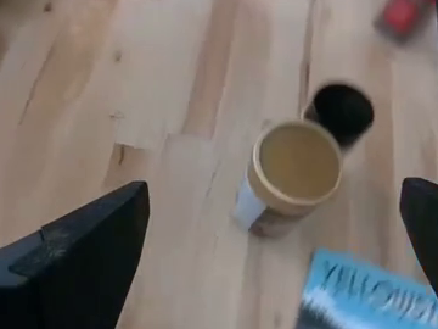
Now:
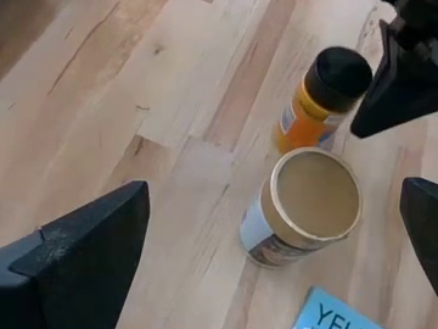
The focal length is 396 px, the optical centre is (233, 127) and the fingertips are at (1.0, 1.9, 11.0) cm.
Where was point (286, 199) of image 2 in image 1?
[271, 173]
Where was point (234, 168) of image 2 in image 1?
[217, 156]
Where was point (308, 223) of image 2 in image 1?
[296, 191]
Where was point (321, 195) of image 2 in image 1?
[303, 163]
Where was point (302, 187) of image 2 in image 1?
[284, 159]
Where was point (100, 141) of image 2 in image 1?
[83, 158]
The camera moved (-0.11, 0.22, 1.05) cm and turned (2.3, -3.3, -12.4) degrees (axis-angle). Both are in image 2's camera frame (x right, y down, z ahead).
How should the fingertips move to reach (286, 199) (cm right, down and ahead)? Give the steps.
Match in image 1: (271, 173)
Lens distortion: small
With the camera's turn undone = (271, 173) rotated by (-2.3, 3.3, 12.4) degrees = (282, 199)
Parallax in x = 282 − 286 = -4 px, too small to triangulate
Depth ≈ 23.1 cm
Right of the camera = (x − centre x) × depth ÷ focal length = (286 − 233) × 23.1 ÷ 396 = 3.1 cm
Down from the camera = (y − centre y) × depth ÷ focal length = (199 − 127) × 23.1 ÷ 396 = 4.2 cm
Offset = (right, down, depth) − fingertips = (3.1, 4.2, 23.1) − (1.0, 1.9, 11.0) = (2.1, 2.3, 12.1) cm
Would closing now pinch that exact spot? no
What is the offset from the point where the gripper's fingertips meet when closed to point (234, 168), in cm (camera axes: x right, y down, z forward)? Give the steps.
Match in image 1: (217, 156)
Lens distortion: small
With the camera's turn undone = (217, 156) rotated by (-2.3, 3.3, 12.4) degrees = (232, 170)
Parallax in x = 232 − 234 = -2 px, too small to triangulate
Depth ≈ 35.4 cm
Right of the camera = (x − centre x) × depth ÷ focal length = (234 − 233) × 35.4 ÷ 396 = 0.1 cm
Down from the camera = (y − centre y) × depth ÷ focal length = (168 − 127) × 35.4 ÷ 396 = 3.7 cm
Offset = (right, down, depth) − fingertips = (0.1, 3.7, 35.4) − (1.0, 1.9, 11.0) = (-0.9, 1.8, 24.4) cm
Would closing now pinch that exact spot? no
